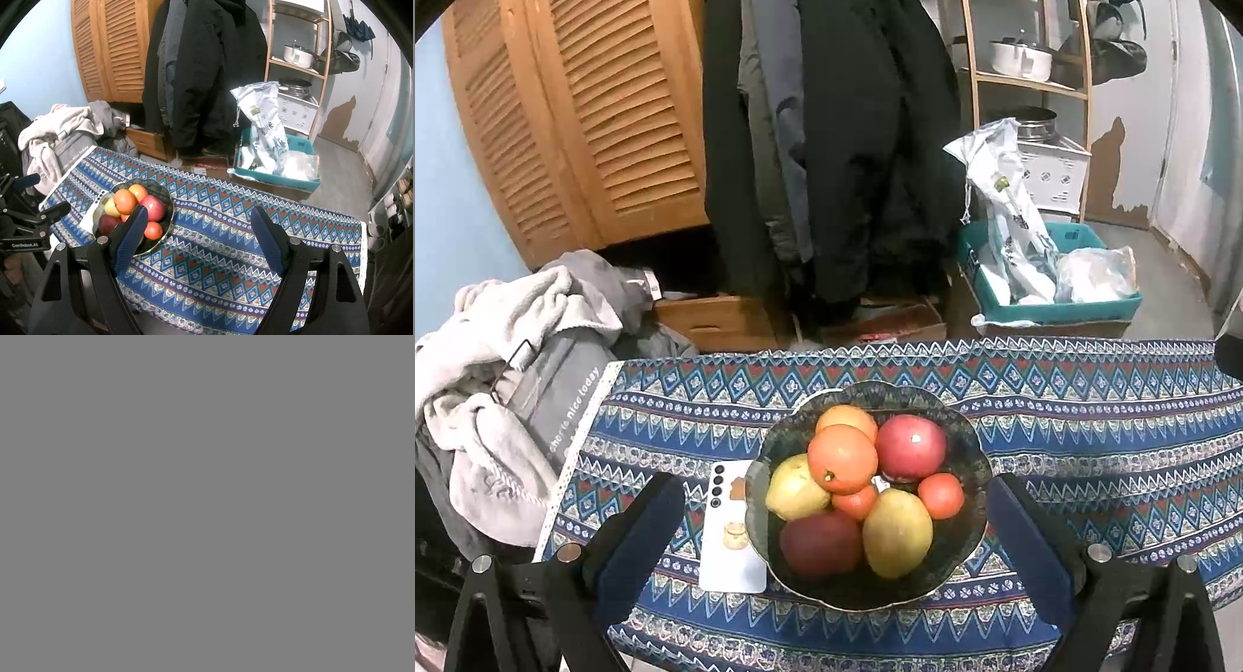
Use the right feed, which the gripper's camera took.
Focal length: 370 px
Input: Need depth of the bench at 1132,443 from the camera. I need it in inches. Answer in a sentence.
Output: The photo places the bench at 1132,443 at a depth of 13.0 in.
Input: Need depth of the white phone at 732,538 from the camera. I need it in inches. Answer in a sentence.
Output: The photo places the white phone at 732,538 at a depth of 13.0 in.
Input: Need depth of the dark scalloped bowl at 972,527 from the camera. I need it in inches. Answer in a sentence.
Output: The photo places the dark scalloped bowl at 972,527 at a depth of 10.7 in.
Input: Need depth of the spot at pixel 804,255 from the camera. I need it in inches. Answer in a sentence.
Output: The photo places the spot at pixel 804,255 at a depth of 25.4 in.
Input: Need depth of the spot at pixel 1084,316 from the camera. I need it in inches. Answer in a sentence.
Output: The photo places the spot at pixel 1084,316 at a depth of 21.3 in.
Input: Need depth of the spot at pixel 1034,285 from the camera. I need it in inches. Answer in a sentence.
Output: The photo places the spot at pixel 1034,285 at a depth of 23.2 in.
